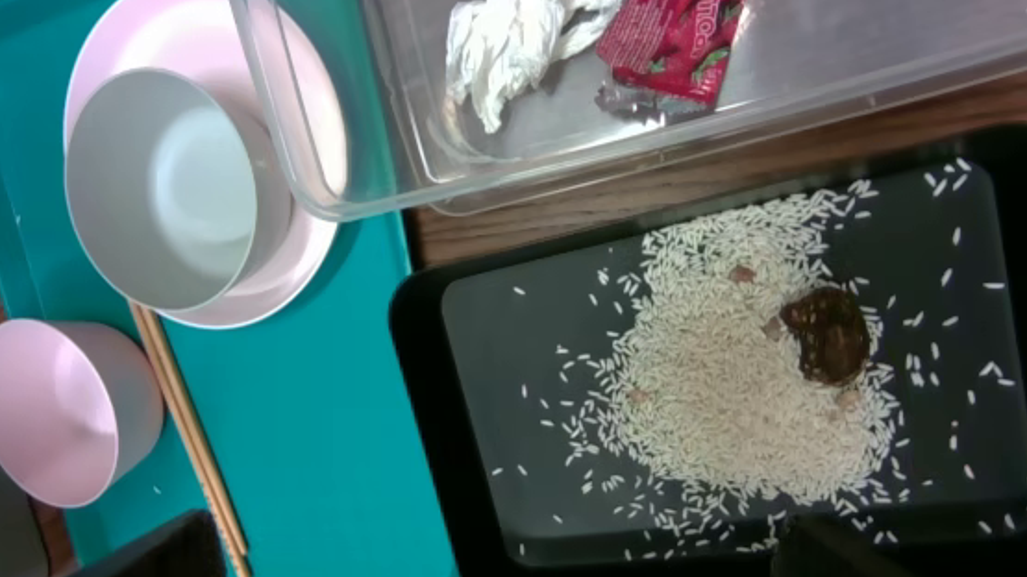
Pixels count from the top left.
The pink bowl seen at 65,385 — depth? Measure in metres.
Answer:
0.407m, roughly.
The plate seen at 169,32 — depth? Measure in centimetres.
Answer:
I'd estimate 32.5cm.
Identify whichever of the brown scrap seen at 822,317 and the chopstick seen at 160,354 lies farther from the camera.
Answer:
The chopstick, by depth.
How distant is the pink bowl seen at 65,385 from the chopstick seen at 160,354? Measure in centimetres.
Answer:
Around 8.9cm, point to point.
